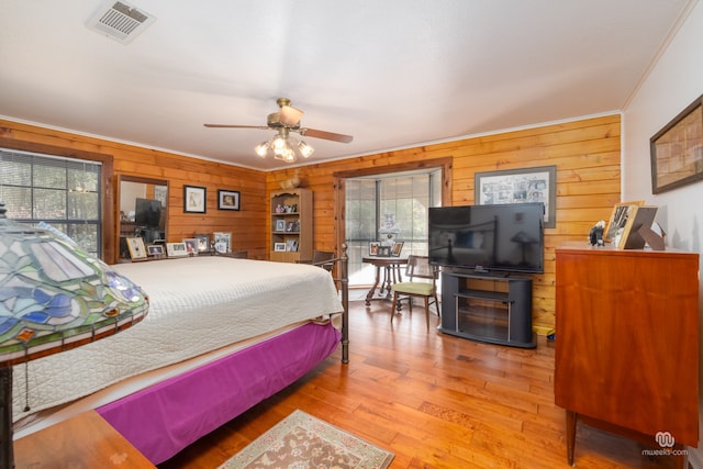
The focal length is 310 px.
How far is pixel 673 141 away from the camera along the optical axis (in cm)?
177

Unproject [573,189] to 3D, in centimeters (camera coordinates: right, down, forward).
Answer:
(226, -46, 314)

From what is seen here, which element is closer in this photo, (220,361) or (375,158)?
(220,361)

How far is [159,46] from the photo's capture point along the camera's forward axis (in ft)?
6.11

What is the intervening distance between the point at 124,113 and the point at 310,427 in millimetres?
3167

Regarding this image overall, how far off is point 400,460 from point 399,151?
11.5 feet

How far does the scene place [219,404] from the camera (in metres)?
1.66

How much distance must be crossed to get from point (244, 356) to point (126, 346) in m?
0.66

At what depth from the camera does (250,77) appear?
7.27 ft

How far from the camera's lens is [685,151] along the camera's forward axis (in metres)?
1.63

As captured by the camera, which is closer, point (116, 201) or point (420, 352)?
point (420, 352)

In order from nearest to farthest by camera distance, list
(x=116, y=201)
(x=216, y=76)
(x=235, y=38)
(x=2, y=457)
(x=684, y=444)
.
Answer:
(x=2, y=457), (x=684, y=444), (x=235, y=38), (x=216, y=76), (x=116, y=201)

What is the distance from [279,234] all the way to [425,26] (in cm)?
431

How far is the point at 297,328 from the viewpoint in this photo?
2258mm

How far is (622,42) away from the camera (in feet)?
6.12

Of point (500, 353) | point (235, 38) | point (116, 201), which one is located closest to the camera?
point (235, 38)

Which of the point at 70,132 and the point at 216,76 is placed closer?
the point at 216,76

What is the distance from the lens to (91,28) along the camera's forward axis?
1686 mm

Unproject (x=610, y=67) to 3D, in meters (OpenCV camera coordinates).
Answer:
(1.81, -1.17, 2.16)

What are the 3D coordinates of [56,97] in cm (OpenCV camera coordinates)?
(-243, -113, 254)

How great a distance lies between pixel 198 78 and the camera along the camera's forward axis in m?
2.24

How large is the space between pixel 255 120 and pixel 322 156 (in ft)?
5.67

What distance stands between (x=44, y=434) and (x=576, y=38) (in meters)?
2.91
